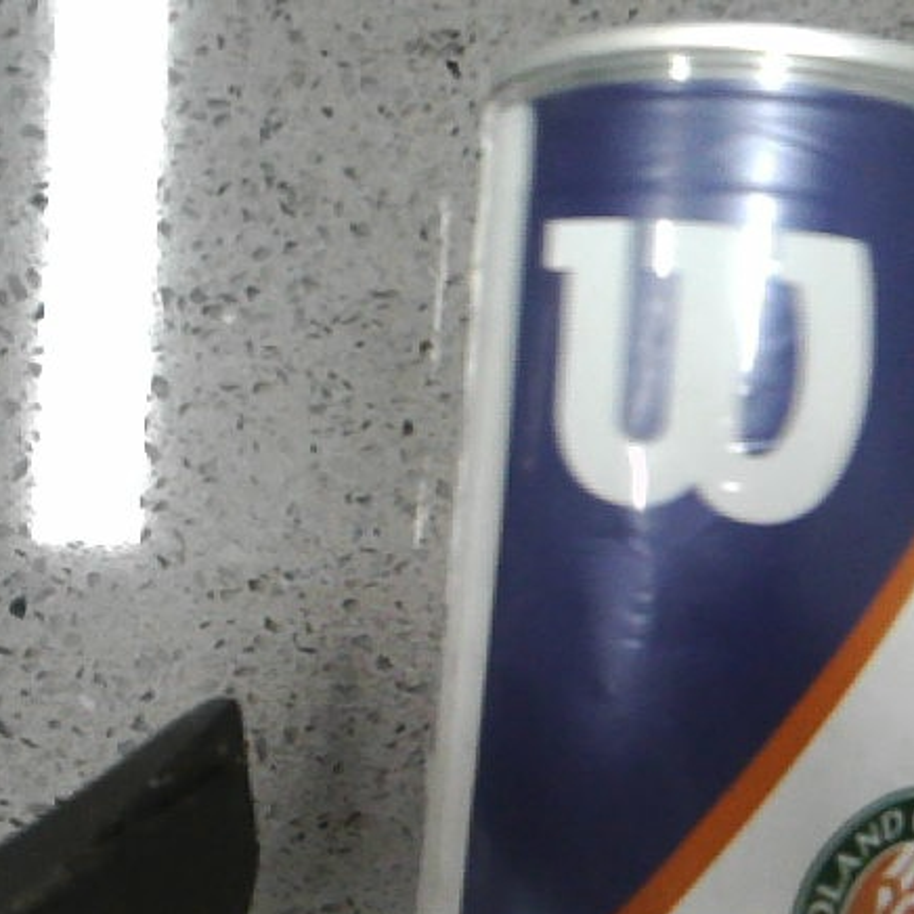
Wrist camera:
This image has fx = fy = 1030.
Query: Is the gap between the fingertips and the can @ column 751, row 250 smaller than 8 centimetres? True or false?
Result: True.
